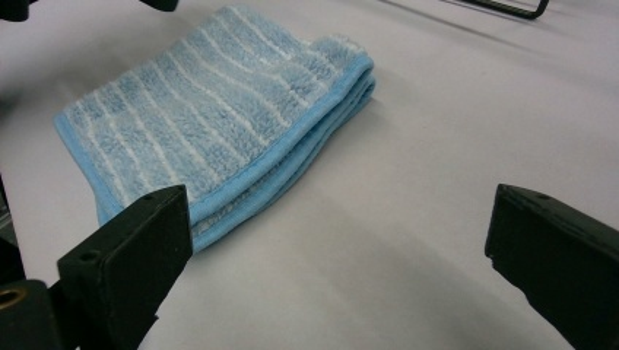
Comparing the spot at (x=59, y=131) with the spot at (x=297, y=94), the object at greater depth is the spot at (x=59, y=131).
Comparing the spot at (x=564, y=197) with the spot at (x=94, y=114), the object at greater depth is the spot at (x=94, y=114).
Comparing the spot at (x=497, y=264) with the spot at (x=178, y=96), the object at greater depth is the spot at (x=178, y=96).
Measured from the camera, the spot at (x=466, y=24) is 206 millimeters away.
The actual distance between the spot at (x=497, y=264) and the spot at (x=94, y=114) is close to 218 millimeters.
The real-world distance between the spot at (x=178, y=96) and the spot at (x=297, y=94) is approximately 78 millimeters.
